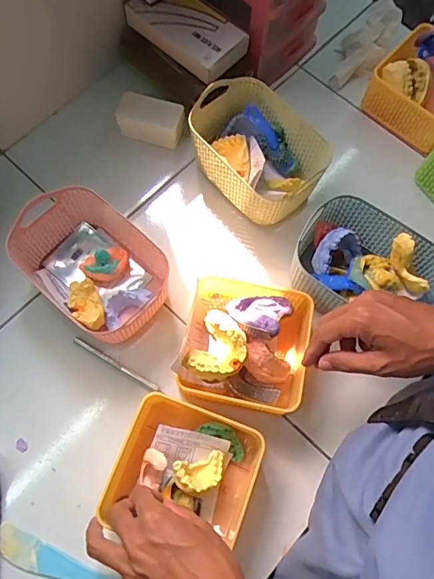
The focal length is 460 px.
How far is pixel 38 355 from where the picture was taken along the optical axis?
0.535 m

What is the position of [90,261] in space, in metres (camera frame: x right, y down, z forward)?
(-0.152, -0.033, 0.557)

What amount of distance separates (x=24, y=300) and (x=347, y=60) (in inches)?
22.22

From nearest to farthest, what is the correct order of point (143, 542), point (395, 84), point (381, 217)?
point (143, 542) < point (381, 217) < point (395, 84)

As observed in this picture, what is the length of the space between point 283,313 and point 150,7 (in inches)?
17.13

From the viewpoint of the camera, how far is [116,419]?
0.516m

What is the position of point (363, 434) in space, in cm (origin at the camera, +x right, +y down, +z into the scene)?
(13.5, 13.3, 42.4)

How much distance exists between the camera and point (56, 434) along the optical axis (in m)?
0.510

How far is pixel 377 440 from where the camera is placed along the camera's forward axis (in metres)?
0.402

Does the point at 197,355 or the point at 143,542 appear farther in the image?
the point at 197,355

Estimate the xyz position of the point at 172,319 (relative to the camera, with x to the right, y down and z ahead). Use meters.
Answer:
(-0.053, 0.036, 0.557)

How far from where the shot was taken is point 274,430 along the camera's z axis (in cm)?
51.9

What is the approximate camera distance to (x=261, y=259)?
58.9cm

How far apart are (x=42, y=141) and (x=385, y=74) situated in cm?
46.9

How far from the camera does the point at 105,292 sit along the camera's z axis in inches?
22.59

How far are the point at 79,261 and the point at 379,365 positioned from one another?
14.33 inches

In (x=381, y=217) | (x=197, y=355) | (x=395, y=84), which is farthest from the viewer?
(x=395, y=84)

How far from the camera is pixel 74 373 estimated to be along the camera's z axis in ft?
1.738

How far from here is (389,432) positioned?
0.402 meters

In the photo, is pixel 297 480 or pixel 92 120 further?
pixel 92 120

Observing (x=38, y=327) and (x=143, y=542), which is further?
(x=38, y=327)

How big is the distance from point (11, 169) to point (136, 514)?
0.465m

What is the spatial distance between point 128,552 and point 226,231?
0.377 m
